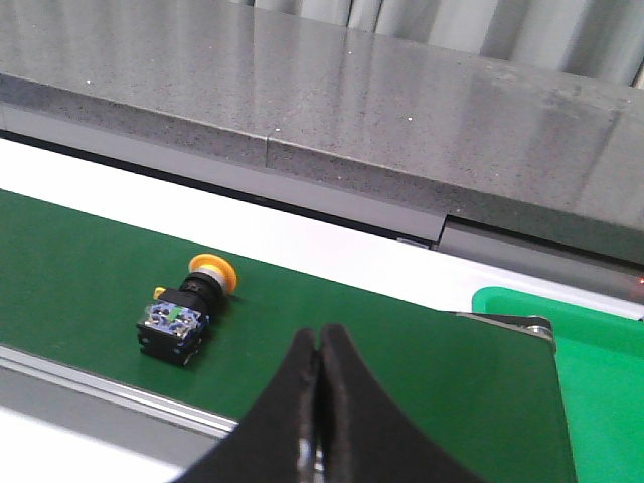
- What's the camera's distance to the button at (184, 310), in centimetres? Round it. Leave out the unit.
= 33
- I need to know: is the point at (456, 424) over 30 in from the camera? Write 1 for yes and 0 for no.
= 0
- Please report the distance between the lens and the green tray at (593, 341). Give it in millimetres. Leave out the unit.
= 491
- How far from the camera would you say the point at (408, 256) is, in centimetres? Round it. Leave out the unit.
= 58
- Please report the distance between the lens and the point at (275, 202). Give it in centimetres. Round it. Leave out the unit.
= 62
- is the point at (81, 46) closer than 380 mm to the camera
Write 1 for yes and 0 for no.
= 0
